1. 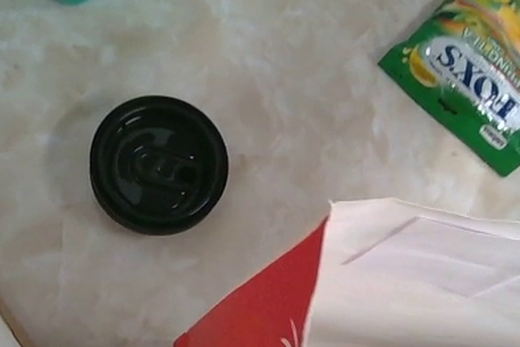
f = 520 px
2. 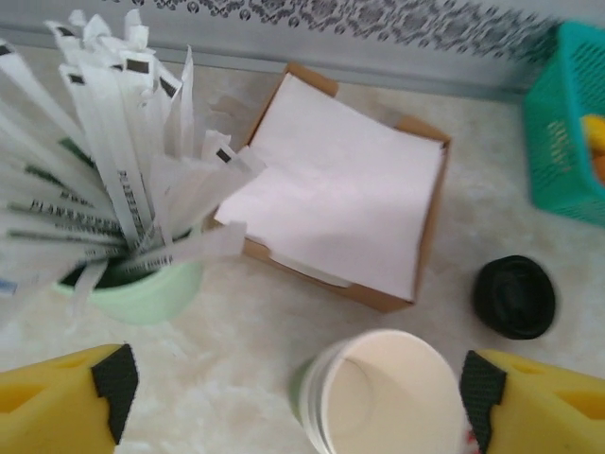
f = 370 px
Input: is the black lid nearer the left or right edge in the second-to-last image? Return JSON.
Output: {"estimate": "left"}
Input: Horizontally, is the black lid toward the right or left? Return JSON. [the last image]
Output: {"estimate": "right"}
